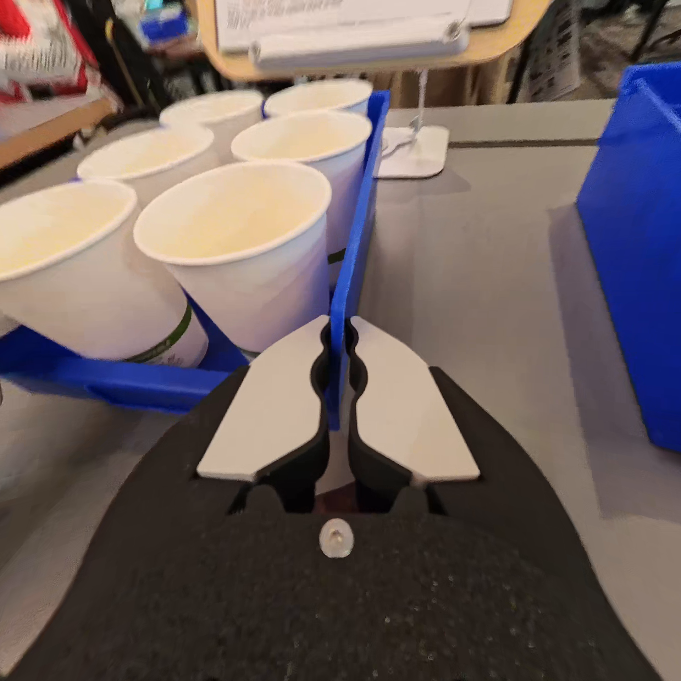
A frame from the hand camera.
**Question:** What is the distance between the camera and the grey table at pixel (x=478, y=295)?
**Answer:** 9.4 inches.

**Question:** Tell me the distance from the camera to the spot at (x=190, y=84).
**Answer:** 124.8 inches.

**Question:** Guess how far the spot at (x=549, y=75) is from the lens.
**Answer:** 63.9 inches.

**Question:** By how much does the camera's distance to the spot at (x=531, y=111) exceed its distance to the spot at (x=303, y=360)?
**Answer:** 14.2 inches.

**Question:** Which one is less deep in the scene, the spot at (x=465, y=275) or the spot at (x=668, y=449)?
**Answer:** The spot at (x=668, y=449).

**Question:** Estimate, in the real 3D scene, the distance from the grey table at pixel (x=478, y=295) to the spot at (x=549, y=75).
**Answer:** 89.9 inches.

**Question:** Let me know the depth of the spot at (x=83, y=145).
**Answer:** 26.2 inches.

